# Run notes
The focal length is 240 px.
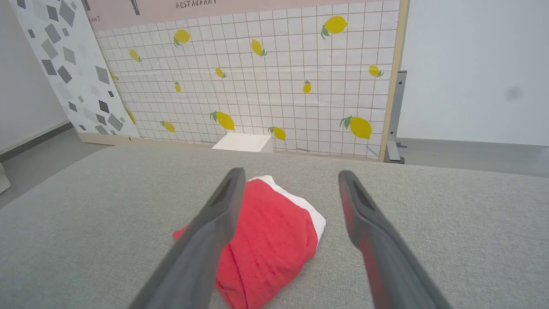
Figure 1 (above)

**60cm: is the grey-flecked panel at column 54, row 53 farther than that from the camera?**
Yes.

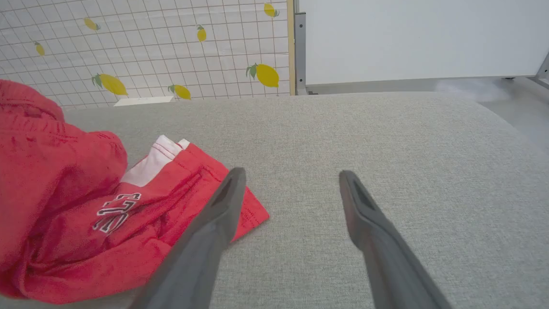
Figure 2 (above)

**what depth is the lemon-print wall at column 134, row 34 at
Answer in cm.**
About 79.0cm.

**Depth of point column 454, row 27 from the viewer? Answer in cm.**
About 90.2cm.

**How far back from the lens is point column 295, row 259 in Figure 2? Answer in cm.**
About 18.4cm.

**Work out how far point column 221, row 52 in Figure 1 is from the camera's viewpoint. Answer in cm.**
About 91.6cm.

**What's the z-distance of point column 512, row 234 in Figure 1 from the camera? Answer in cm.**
About 26.4cm.

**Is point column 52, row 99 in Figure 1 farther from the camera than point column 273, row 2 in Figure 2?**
Yes.

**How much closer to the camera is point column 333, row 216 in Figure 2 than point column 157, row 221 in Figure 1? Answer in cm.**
13.9cm.

